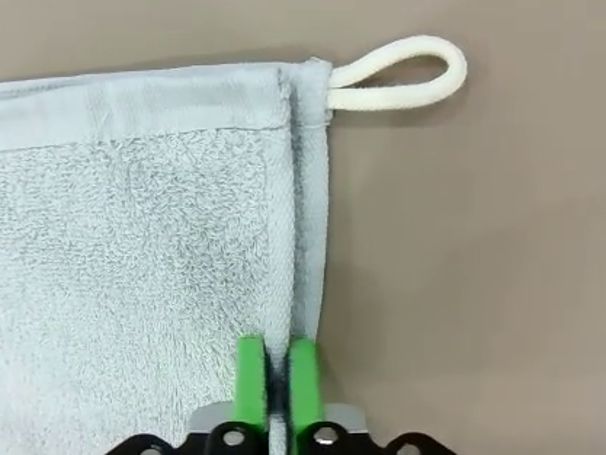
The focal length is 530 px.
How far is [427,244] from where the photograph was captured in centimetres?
14.6

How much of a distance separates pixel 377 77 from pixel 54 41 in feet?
0.34

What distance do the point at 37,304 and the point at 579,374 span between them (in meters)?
0.18

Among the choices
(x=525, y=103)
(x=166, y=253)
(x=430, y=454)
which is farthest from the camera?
(x=166, y=253)

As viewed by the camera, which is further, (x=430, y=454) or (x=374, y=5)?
(x=374, y=5)

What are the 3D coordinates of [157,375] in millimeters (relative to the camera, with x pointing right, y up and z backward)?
(-48, -49, -165)

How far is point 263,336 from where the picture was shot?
154mm

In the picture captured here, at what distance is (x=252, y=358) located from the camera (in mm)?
136

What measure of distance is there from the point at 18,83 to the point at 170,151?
2.59 inches

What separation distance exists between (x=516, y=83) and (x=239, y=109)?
0.251ft

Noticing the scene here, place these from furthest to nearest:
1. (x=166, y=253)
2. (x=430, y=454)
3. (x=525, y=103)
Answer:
1. (x=166, y=253)
2. (x=525, y=103)
3. (x=430, y=454)

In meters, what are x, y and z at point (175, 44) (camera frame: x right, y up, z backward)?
(-0.037, 0.054, -0.146)

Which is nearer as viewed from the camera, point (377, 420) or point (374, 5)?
point (374, 5)

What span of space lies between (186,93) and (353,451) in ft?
0.34

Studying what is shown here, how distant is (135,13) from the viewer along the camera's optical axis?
0.479 ft

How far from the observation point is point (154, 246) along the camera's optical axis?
156 millimetres

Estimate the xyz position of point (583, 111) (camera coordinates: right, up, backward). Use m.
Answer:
(0.078, 0.032, -0.130)

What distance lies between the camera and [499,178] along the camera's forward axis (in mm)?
138

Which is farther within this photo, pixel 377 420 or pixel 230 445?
pixel 377 420

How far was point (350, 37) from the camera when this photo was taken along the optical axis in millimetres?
137

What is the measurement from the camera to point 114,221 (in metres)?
0.16

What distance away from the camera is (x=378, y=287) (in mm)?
150

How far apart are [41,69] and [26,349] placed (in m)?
0.10
